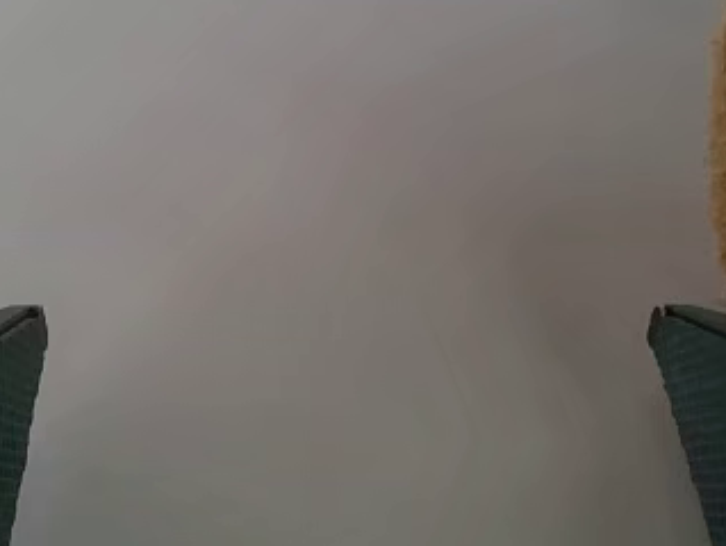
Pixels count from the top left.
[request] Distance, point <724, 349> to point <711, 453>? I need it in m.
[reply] about 0.011 m
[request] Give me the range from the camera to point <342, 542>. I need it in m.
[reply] about 0.096 m
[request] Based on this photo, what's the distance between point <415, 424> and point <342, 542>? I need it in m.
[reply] about 0.017 m
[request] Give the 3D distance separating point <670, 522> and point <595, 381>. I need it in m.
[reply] about 0.018 m
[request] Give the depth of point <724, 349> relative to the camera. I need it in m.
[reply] about 0.090 m
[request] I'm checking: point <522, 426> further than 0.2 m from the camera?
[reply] no
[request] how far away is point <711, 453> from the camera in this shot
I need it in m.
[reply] about 0.093 m
